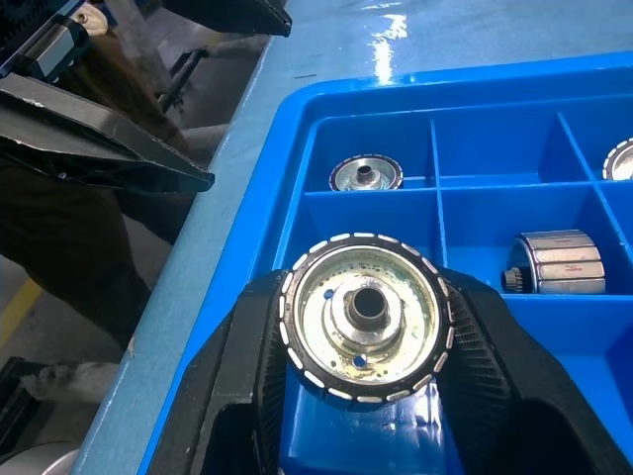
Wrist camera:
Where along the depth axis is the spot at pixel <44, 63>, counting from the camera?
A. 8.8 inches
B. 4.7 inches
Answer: B
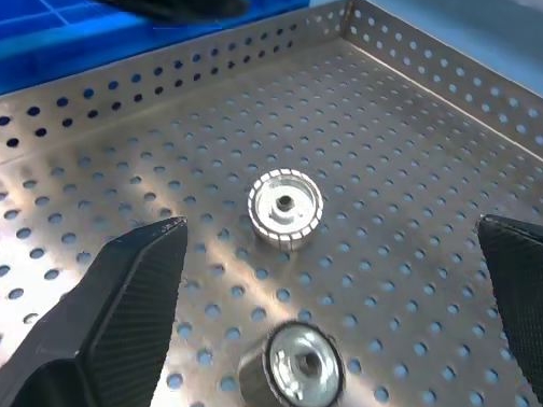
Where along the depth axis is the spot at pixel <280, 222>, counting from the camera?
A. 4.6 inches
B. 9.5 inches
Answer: B
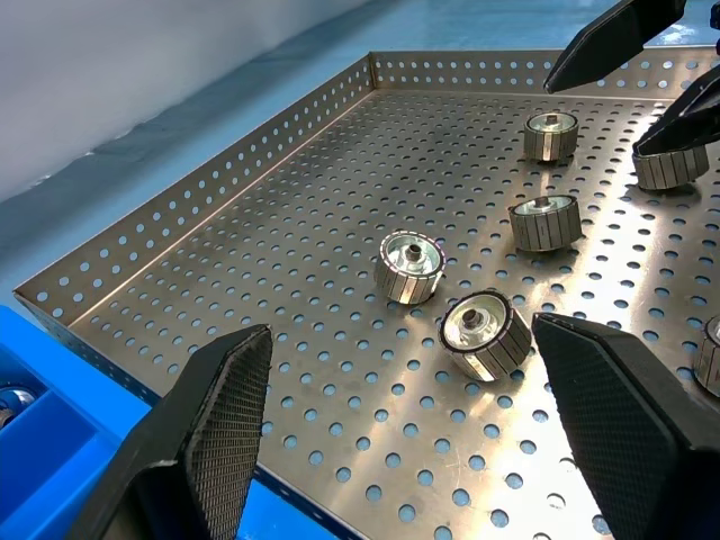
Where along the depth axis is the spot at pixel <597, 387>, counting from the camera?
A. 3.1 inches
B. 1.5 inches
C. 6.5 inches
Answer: A
